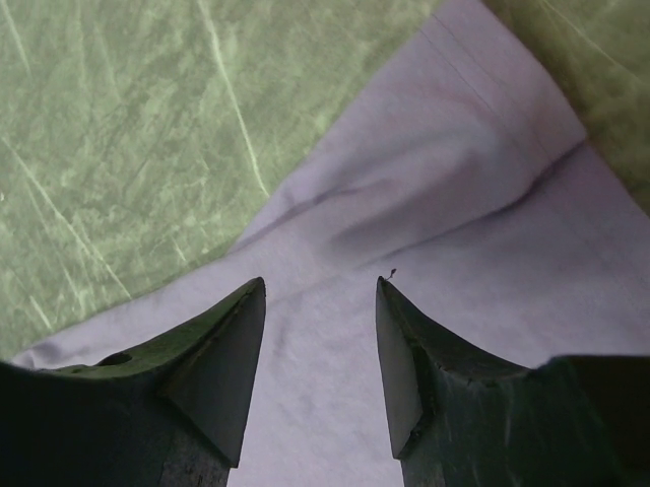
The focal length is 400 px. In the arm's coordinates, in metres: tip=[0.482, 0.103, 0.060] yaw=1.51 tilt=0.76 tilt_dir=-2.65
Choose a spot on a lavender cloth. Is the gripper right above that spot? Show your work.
Lavender cloth: pixel (459, 178)
Spot straight below the gripper: (353, 268)
Gap right in the image ≈ 0.043 m
Gap up in the image ≈ 0.041 m
Image right, in the arm's axes = (cos(yaw), sin(yaw)) = (cos(1.51), sin(1.51)) = (0.061, 0.998)
Image up, in the arm's axes = (-sin(yaw), cos(yaw)) = (-0.998, 0.061)
Move = gap right × image right + gap up × image up = 0.043 × (0.061, 0.998) + 0.041 × (-0.998, 0.061) = (-0.038, 0.045) m
Goal = tip + move = (0.482, 0.103) + (-0.038, 0.045) = (0.444, 0.148) m
Length of the move = √((-0.038)² + 0.045²) = 0.059 m
Lined up (within 0.02 m)? 0.059 ≥ 0.02, so no
